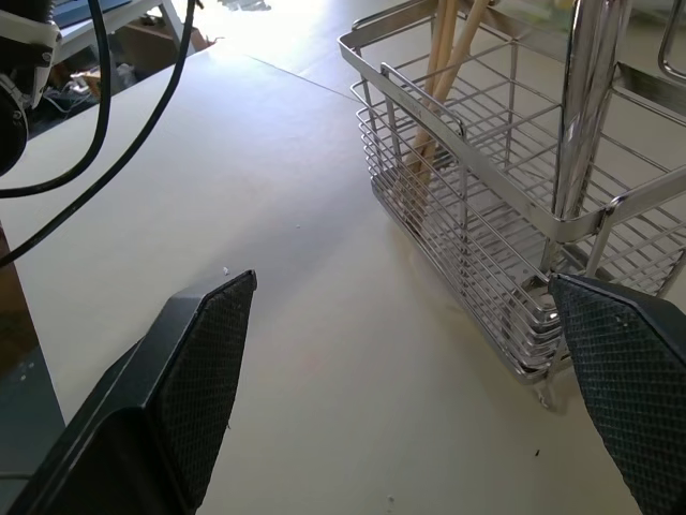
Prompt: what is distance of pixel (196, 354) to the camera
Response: 2.7 inches.

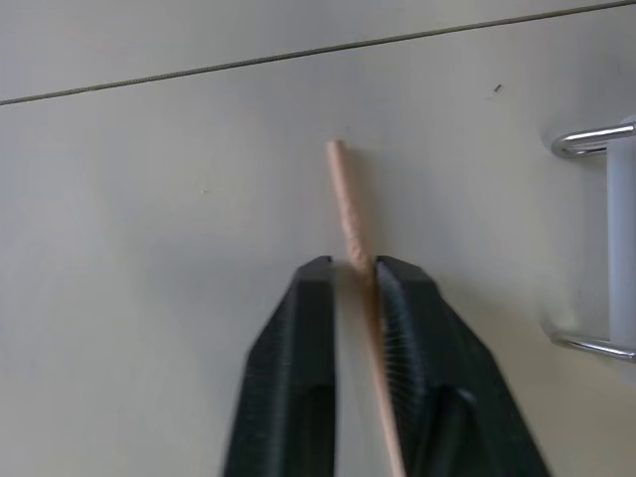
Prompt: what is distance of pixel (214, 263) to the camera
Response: 4.3 inches.

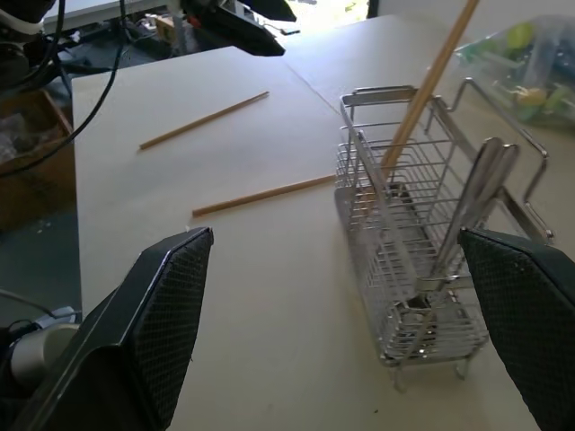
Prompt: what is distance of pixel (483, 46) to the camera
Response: 21.5 inches.

